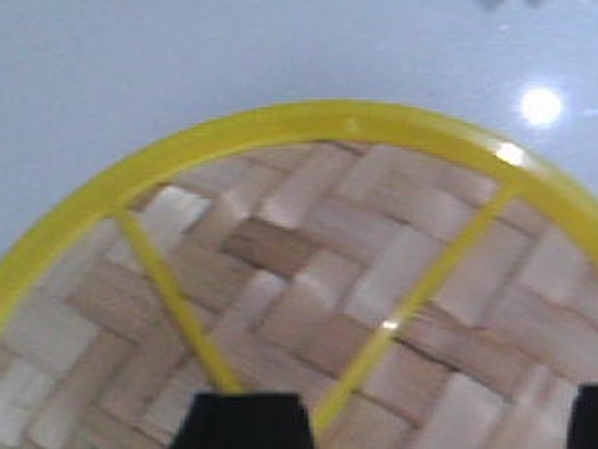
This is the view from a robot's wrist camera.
the surface at (165,360) distance from the surface at (56,430) (millimeters)	32
farther item, the surface at (112,142) vs the surface at (56,430)	surface at (112,142)
the surface at (316,0) depth estimate (millimeters)	460
more distant: the surface at (165,360) or the surface at (8,197)	surface at (8,197)
more distant of the surface at (199,86) / the surface at (235,271)	surface at (199,86)
